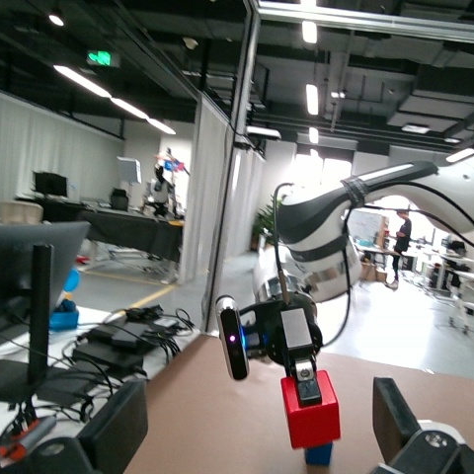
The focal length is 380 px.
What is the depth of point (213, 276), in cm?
140.2
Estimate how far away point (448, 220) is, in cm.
57.8
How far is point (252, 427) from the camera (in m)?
0.86
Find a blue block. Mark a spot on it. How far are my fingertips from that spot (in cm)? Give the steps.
Where the fingertips would meet: pixel (261, 386), depth ≈ 16.4 cm
Blue block: pixel (316, 456), depth ≈ 75.6 cm
Forward = object depth − fingertip depth = 75.6 − 16.4 = 59.2 cm
Right of the fingertips ≈ 7.2 cm
Down from the fingertips ≈ 36.6 cm
Straight-line distance = √(forward² + right² + down²) = √(59.2² + 7.2² + 36.6²) = 70.0 cm
